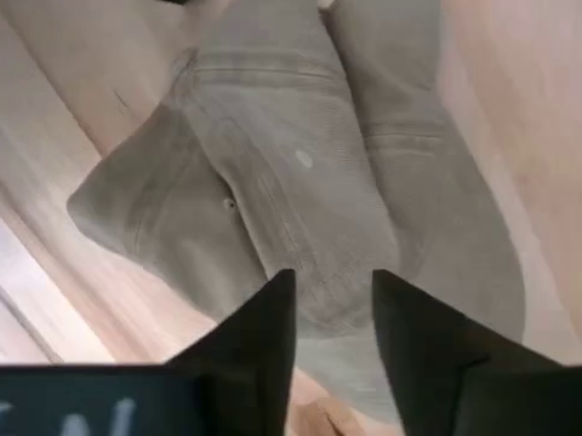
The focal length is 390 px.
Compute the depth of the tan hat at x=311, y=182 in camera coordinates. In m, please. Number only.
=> 0.176
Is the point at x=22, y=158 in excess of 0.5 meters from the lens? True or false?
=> False
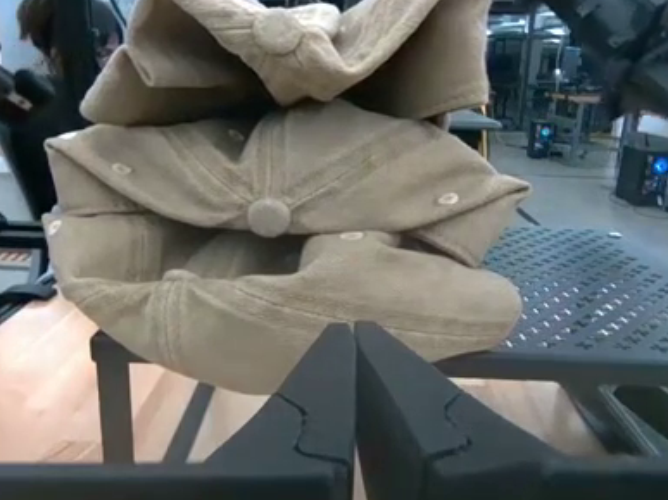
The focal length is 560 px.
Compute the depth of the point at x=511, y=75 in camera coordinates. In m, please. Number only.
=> 5.131
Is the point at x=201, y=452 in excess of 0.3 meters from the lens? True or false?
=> True
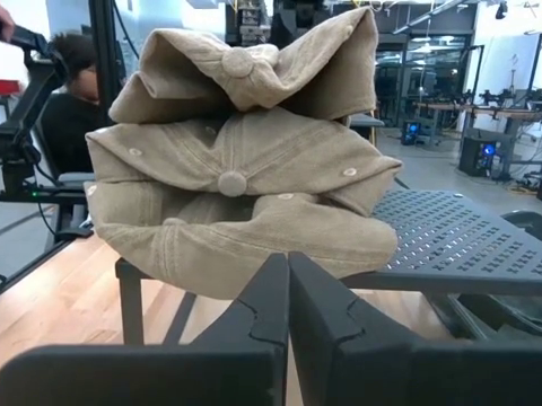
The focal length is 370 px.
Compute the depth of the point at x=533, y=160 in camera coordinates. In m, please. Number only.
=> 3.830
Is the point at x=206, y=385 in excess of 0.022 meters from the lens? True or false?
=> True
